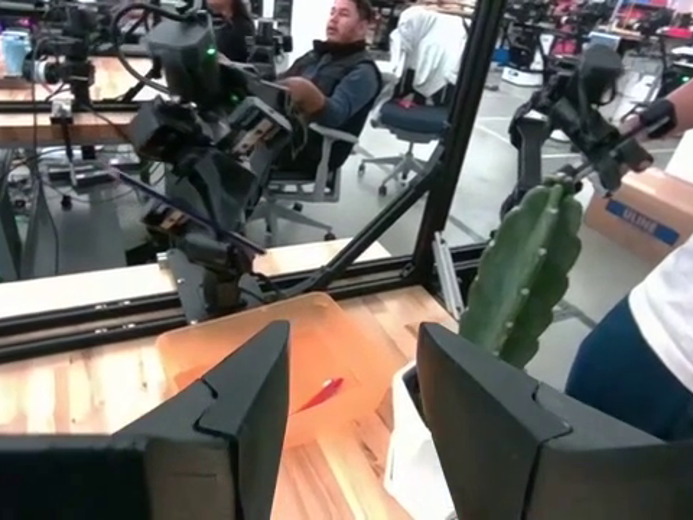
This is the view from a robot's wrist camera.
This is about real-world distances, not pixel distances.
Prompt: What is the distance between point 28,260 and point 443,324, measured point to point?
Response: roughly 187.8 cm

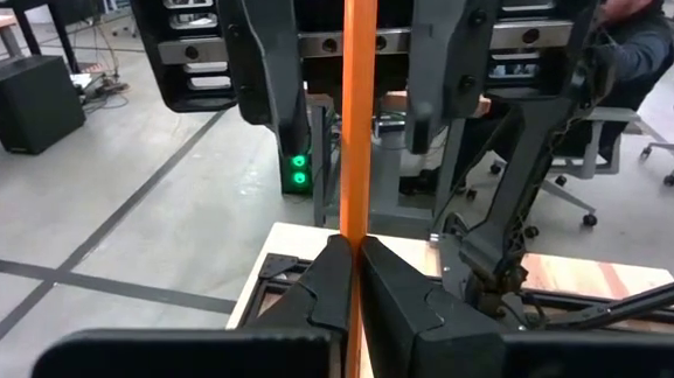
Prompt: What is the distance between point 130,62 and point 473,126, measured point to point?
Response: roughly 473.7 cm

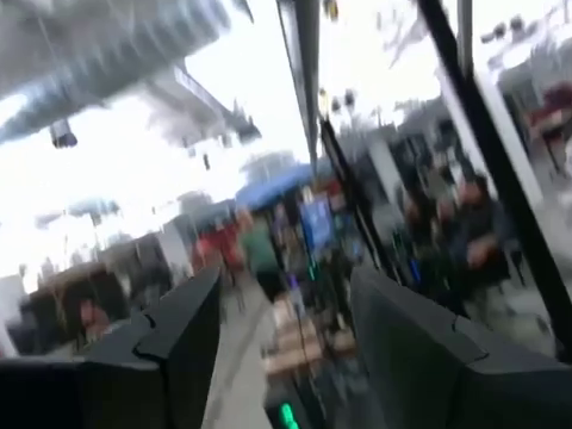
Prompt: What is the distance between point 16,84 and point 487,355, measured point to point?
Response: roughly 315.3 cm

